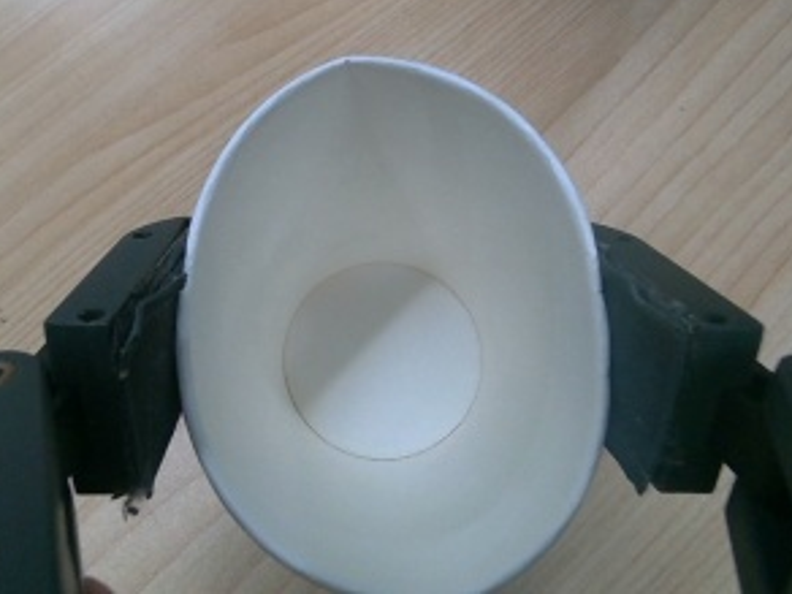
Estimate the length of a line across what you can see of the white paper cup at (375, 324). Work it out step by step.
Actual span ≈ 6.7 cm
Endpoints: (180, 324), (603, 324)
Apparent span = 603 - 180 = 423 px
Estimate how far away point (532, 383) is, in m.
0.109
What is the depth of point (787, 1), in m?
0.185
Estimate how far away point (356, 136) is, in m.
0.116
